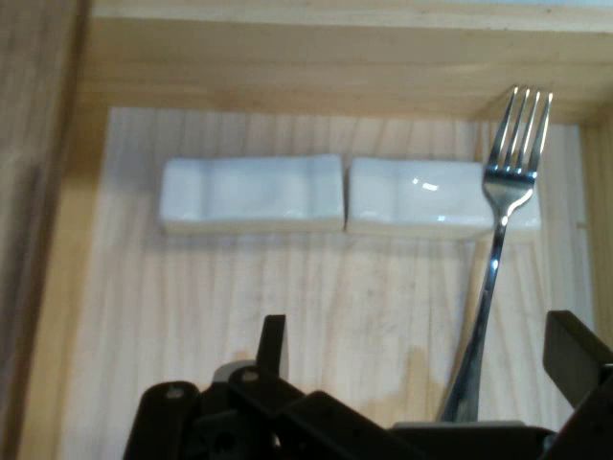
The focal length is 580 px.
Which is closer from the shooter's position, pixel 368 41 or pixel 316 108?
pixel 368 41

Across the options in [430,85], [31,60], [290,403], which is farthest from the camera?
[430,85]

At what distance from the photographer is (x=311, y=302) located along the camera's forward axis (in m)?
0.331

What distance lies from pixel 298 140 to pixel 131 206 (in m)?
0.109

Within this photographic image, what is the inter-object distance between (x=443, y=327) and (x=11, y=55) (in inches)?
9.93

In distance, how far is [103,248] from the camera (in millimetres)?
344

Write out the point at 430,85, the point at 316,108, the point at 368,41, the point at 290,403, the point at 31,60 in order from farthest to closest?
the point at 316,108 → the point at 430,85 → the point at 368,41 → the point at 31,60 → the point at 290,403

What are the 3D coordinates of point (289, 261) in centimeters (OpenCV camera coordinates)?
(-1.0, 1.9, 33.8)

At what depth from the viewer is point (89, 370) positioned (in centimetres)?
32.4

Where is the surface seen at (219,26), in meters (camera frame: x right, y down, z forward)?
(-0.042, -0.097, 0.279)

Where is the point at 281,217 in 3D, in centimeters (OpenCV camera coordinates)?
(-1.5, -0.7, 32.5)

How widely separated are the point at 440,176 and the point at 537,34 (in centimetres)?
8.8

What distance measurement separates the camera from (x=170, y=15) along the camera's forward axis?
277 millimetres

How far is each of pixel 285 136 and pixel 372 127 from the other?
5.4 centimetres

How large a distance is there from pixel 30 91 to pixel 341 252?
0.588 ft

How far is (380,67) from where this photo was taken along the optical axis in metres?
0.306

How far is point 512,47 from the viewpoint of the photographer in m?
0.284

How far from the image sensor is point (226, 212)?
326 mm

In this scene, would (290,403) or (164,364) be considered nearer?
(290,403)

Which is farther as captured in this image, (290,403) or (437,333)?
(437,333)

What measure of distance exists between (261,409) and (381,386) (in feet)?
0.699

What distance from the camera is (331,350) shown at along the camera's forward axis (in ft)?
1.057

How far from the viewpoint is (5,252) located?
0.228 metres
